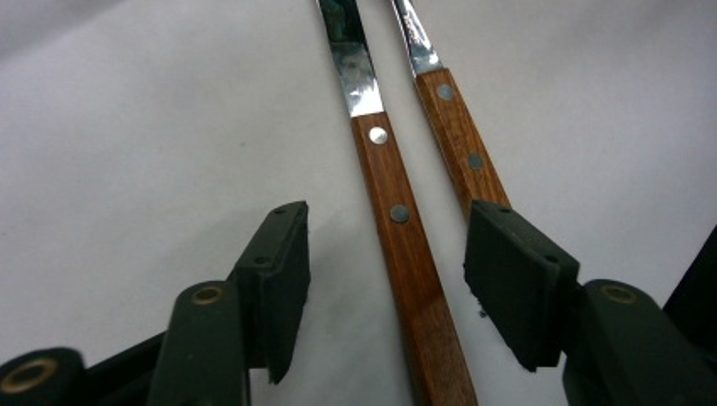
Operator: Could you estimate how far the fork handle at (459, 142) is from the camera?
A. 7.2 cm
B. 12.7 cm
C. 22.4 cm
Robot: B. 12.7 cm
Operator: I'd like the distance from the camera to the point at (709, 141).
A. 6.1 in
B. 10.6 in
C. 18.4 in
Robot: A. 6.1 in
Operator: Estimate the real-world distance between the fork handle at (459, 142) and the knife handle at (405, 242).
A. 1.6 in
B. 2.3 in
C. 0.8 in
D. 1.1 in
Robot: A. 1.6 in
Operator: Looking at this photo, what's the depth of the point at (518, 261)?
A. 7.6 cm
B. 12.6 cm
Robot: A. 7.6 cm
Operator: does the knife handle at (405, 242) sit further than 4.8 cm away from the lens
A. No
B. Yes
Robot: B. Yes
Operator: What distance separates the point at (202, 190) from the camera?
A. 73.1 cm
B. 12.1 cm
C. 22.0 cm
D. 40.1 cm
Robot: B. 12.1 cm
